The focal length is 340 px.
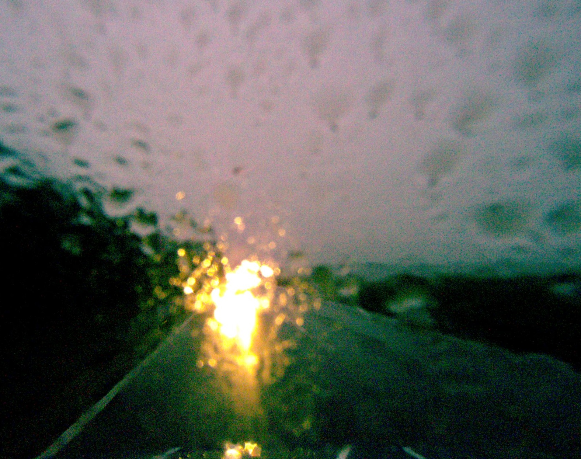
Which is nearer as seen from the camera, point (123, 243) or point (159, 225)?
point (123, 243)

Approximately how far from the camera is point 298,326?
33.7 feet

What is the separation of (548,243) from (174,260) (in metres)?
39.1

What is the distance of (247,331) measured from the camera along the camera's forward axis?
9247mm

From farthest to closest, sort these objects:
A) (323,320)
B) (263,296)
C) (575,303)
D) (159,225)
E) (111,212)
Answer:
(159,225)
(575,303)
(263,296)
(111,212)
(323,320)

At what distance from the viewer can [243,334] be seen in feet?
28.8

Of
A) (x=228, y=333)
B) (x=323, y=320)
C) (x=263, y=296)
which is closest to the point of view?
(x=228, y=333)

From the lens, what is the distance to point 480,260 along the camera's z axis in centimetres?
261

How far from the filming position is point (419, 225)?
2593 millimetres

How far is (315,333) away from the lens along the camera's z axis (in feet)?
29.6

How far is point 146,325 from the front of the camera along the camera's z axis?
1161 centimetres

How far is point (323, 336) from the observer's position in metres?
8.84

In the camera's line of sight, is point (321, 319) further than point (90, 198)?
No

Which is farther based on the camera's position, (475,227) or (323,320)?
(323,320)

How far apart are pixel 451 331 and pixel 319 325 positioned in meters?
3.72

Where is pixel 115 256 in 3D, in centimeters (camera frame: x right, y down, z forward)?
(-1097, 155, 1953)

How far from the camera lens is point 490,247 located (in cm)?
253

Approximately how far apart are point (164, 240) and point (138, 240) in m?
7.76

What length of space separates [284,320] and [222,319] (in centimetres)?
227

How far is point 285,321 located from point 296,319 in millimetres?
535

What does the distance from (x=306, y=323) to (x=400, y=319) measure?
3.92 metres

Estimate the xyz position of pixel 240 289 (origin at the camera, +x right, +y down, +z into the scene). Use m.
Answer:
(-4.22, 4.89, 27.13)

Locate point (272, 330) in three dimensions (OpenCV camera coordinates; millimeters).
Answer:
(-520, 2932, 9545)
